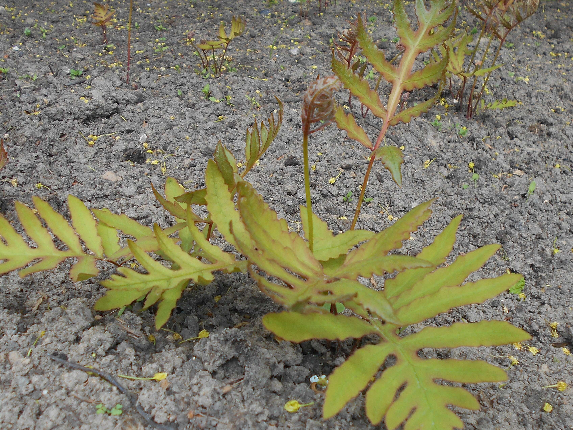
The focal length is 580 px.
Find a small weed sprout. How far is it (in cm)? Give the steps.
Pixel: (216, 46)
Endpoints: (201, 69), (241, 16)
Span in pixels = sqrt((241 - 201)**2 + (69 - 16)**2) = 66 px
Actual span ~ 10.3 cm
Depth = focal length * actual span / span in pixels = 580 * 10.3 / 66 = 90.5 cm
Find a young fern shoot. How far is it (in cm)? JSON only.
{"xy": [398, 74], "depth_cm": 54.0}
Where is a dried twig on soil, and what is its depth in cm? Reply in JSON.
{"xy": [139, 409], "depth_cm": 45.5}
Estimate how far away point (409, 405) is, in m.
0.40
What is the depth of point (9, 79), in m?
0.86
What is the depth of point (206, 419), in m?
0.45
